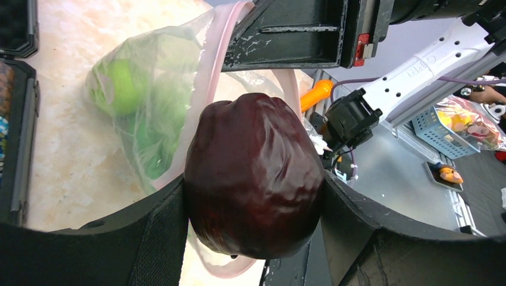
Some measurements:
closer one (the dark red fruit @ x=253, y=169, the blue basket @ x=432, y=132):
dark red fruit
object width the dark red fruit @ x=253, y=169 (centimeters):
6.6
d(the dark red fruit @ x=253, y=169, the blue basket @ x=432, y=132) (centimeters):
90.5
